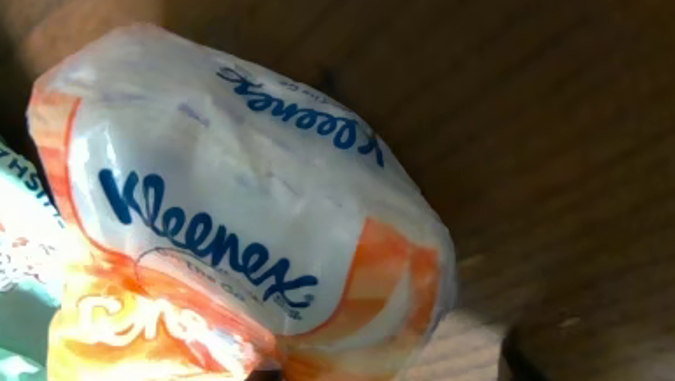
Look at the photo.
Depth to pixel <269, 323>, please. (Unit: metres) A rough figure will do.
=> ~0.07 metres.
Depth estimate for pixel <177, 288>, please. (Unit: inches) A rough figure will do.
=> ~3 inches.
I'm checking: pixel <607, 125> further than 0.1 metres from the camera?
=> No.
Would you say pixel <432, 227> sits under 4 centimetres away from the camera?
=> No.
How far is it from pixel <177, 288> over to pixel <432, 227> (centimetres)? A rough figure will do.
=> ~4 centimetres.
